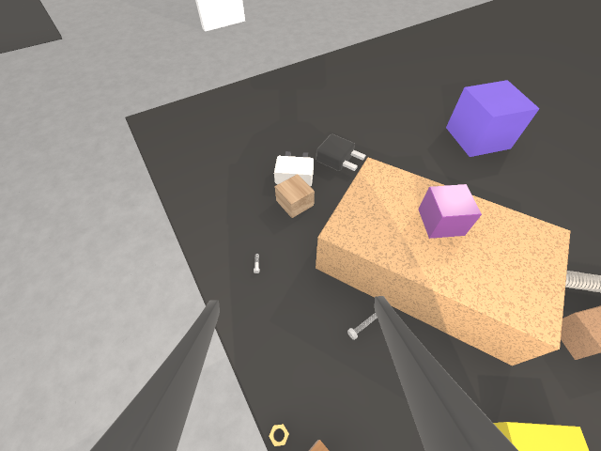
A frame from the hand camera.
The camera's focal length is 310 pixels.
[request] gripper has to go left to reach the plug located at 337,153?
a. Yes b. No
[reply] b.
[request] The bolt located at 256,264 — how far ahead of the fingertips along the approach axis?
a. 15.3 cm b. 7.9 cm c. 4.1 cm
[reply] a.
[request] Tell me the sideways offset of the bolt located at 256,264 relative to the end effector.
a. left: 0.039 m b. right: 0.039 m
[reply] a.
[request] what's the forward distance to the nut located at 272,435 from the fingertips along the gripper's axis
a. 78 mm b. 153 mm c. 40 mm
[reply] c.
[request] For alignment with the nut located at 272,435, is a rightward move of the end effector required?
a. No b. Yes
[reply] a.
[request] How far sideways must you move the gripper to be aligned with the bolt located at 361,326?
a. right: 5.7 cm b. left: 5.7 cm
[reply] a.
